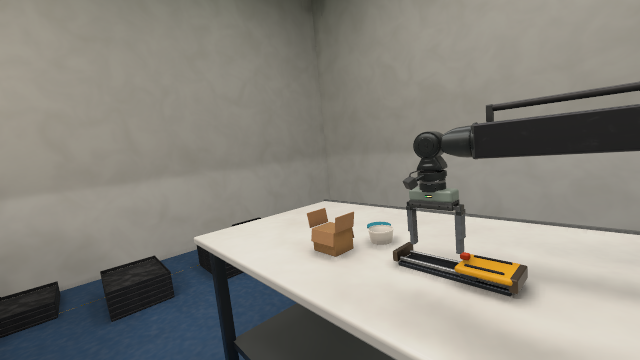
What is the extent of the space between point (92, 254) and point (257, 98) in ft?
9.94

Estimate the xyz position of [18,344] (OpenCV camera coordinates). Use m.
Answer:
(-2.291, 1.250, 2.074)

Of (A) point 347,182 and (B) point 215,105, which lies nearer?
(B) point 215,105

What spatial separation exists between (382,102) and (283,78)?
1793 mm

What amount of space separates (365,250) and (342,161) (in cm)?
428.9

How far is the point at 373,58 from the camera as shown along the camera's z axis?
4399 millimetres

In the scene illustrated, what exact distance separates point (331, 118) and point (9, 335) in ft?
15.72

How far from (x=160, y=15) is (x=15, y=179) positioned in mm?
2477

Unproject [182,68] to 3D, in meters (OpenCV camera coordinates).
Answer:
(-1.877, -1.522, 3.726)

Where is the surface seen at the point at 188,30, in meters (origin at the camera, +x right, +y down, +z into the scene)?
(-1.816, -2.065, 3.769)

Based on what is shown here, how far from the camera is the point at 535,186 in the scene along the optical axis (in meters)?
3.10

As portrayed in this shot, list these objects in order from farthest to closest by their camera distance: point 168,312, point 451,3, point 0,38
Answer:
1. point 451,3
2. point 0,38
3. point 168,312

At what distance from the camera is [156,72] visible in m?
3.52

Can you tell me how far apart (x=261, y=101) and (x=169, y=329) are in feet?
11.42

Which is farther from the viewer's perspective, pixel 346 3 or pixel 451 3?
pixel 346 3

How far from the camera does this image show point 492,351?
1.596ft

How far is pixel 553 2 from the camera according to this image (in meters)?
2.76

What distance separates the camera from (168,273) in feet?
8.25

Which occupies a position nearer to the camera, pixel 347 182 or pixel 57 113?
pixel 57 113

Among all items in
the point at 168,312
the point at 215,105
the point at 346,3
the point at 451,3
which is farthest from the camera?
the point at 346,3

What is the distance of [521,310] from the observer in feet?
1.93

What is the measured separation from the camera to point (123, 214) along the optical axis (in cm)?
331.2

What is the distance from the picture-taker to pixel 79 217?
9.986 ft
